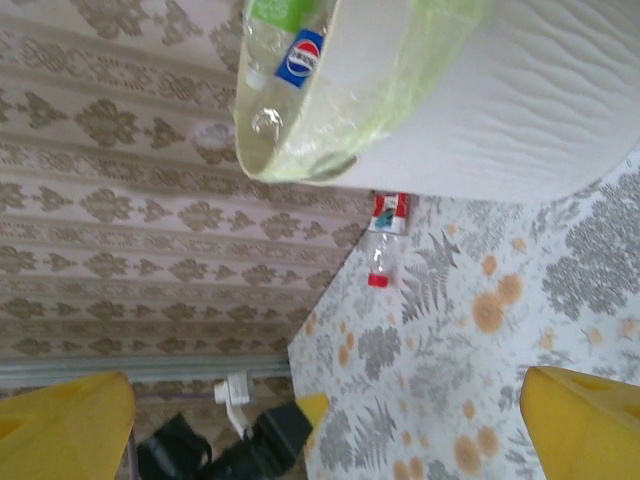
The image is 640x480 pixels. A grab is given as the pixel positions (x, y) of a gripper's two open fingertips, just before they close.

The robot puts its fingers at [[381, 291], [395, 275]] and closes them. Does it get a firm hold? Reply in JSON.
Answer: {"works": true}

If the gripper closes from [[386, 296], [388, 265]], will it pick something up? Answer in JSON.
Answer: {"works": true}

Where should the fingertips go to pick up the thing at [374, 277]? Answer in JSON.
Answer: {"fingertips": [[387, 293], [388, 268]]}

